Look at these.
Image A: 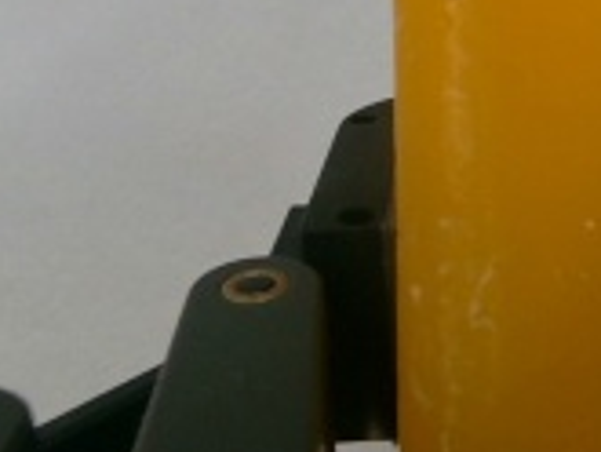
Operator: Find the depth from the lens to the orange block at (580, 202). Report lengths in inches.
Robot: approximately 2.7 inches
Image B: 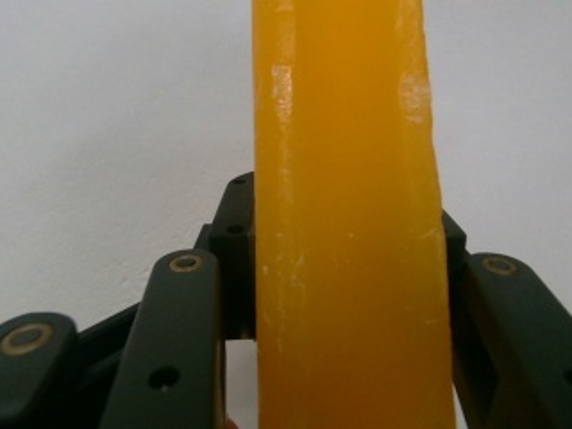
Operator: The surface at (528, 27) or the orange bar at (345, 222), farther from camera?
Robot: the surface at (528, 27)
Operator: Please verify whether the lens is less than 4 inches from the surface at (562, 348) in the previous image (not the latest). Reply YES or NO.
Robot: YES
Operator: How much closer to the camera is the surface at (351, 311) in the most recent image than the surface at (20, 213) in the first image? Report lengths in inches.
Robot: 5.5 inches
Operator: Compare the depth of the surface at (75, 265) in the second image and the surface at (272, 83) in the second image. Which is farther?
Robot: the surface at (75, 265) in the second image
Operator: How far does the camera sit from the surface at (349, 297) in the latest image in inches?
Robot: approximately 2.8 inches
